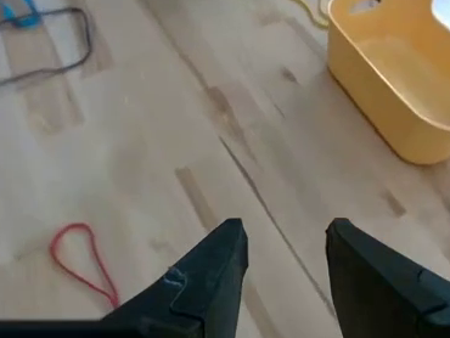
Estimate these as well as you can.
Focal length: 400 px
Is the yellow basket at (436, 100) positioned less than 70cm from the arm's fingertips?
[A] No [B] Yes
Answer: B
